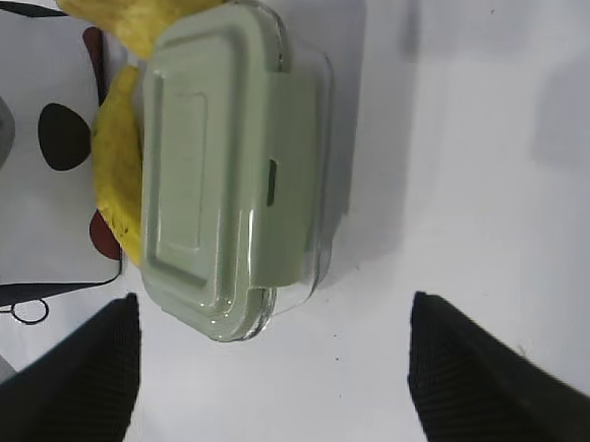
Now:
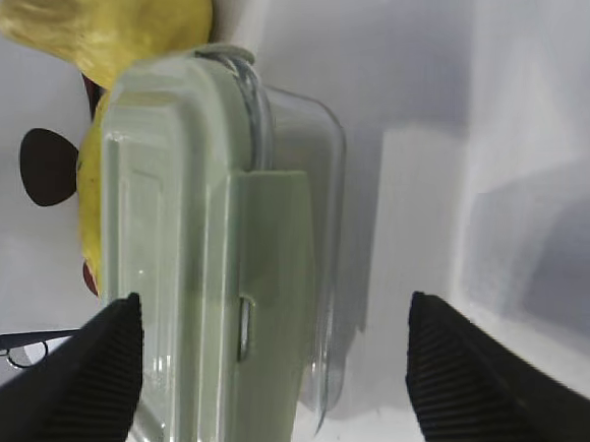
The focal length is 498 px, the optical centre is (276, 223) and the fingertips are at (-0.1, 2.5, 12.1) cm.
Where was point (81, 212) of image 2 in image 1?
[97, 171]
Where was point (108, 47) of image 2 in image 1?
[146, 16]
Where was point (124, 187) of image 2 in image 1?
[168, 110]
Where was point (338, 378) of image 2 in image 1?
[327, 257]
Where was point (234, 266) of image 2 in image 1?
[266, 137]
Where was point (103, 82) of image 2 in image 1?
[134, 48]
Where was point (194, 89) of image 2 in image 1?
[237, 20]
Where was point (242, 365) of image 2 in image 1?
[270, 208]
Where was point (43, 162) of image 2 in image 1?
[58, 132]
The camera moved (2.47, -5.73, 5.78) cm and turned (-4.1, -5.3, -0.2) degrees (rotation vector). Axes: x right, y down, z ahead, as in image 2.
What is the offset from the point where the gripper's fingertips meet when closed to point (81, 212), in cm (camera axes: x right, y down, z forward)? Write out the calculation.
Match in image 1: (97, 171)
Lens distortion: small
With the camera's turn undone = (97, 171) rotated by (4.1, 5.3, 0.2) degrees = (146, 136)
Disparity in y = 136 - 212 = -76 px
Pixels from centre = 136 - 223 = -87 px
Depth = (focal length * move down - pixels from centre * move ahead) / disparity = (498 * (-5.73) - (-87) * 5.78) / (-76) = (-2853.54 - (-502.86)) / (-76) = -2350.68 / (-76) = 30.9 cm
Right of the camera = (x - centre x) * depth / focal length = (81 - 276) * 30.9 / 498 = -12.1 cm
Down from the camera = (y - centre y) * depth / focal length = (212 - 223) * 30.9 / 498 = -0.7 cm
Offset = (right, down, depth) - fingertips = (-12.1, -0.7, 30.9) - (-0.1, 2.5, 12.1) = (-12.0, -3.2, 18.8) cm
Would the fingertips close on that exact spot? no
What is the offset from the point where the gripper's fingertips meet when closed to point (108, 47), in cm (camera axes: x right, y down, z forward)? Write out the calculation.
Match in image 1: (146, 16)
Lens distortion: small
With the camera's turn undone = (146, 16) rotated by (4.1, 5.3, 0.2) degrees = (192, -23)
Disparity in x = 192 - 108 = 84 px
Pixels from centre = 192 - 276 = -84 px
Depth = (focal length * move right - pixels from centre * move ahead) / disparity = (498 * 2.47 - (-84) * 5.78) / 84 = (1230.06 - (-485.52)) / 84 = 1715.58 / 84 = 20.4 cm
Right of the camera = (x - centre x) * depth / focal length = (108 - 276) * 20.4 / 498 = -6.9 cm
Down from the camera = (y - centre y) * depth / focal length = (47 - 223) * 20.4 / 498 = -7.2 cm
Offset = (right, down, depth) - fingertips = (-6.9, -7.2, 20.4) - (-0.1, 2.5, 12.1) = (-6.8, -9.7, 8.3) cm
Would the fingertips close on that exact spot? no
